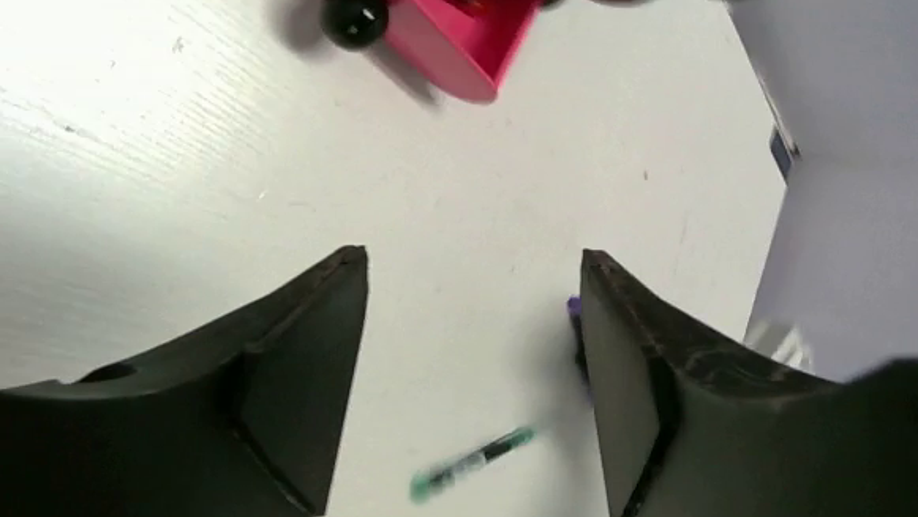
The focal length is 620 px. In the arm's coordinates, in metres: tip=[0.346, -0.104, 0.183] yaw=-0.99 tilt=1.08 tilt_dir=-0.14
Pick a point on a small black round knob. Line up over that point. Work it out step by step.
Small black round knob: pixel (356, 11)
Spot straight below the gripper: (166, 190)
Error right in the picture: about 0.067 m
Error up in the picture: about 0.075 m
Picture right, in the arm's axes = (cos(yaw), sin(yaw)) = (cos(-0.99), sin(-0.99)) = (0.549, -0.836)
Picture up, in the arm's axes = (-sin(yaw), cos(yaw)) = (0.836, 0.549)
Move = error right * picture right + error up * picture up = 0.067 * (0.549, -0.836) + 0.075 * (0.836, 0.549) = (0.099, -0.015) m
Target = tip + move = (0.346, -0.104) + (0.099, -0.015) = (0.445, -0.119) m
Length of the move = sqrt(0.099^2 + (-0.015)^2) = 0.100 m
Lined up to begin with (within 0.02 m)? 0.100 >= 0.02, so no
